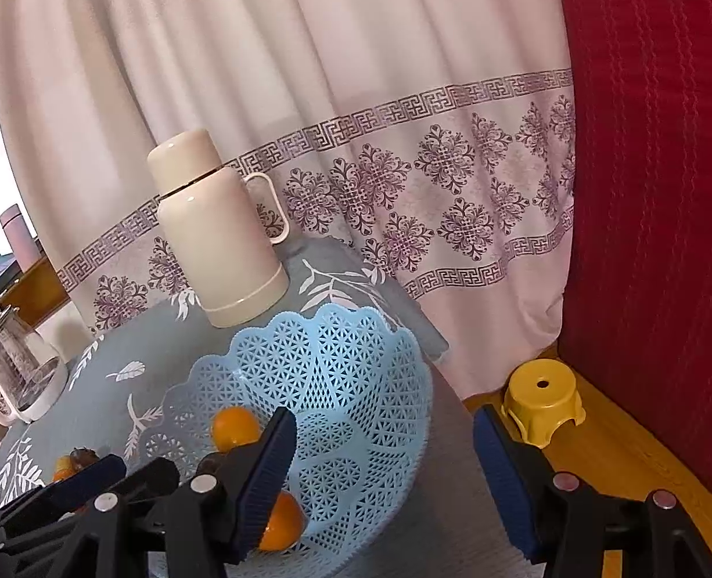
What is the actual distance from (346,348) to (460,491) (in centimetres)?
13.2

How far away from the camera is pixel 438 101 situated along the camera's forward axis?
0.62 metres

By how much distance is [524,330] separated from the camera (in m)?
0.91

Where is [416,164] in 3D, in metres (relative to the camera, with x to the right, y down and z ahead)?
(0.122, -0.260, 0.704)

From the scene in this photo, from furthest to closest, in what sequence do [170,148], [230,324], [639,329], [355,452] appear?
[639,329]
[230,324]
[170,148]
[355,452]

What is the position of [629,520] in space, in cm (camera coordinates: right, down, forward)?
(6.3, 5.3, 5.1)

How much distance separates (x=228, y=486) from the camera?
0.241 ft

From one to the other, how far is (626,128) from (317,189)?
72.2 cm

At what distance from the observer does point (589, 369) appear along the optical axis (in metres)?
0.90

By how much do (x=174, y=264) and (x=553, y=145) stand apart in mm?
918

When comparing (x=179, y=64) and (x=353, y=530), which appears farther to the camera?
(x=179, y=64)

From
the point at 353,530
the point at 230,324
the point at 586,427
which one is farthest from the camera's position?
the point at 586,427

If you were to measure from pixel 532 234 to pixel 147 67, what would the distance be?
3.054 ft

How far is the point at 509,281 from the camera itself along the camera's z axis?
83.5cm

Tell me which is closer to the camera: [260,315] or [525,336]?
[260,315]

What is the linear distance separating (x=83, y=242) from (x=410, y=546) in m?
0.74

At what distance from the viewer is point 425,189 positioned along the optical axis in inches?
28.65

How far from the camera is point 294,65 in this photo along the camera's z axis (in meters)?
0.52

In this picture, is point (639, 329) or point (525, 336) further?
point (525, 336)

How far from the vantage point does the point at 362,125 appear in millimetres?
663

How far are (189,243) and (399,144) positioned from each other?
1.561 feet

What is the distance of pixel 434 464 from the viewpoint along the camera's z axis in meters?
0.18

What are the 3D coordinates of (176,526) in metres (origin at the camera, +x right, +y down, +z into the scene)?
(-0.039, 0.048, 0.056)
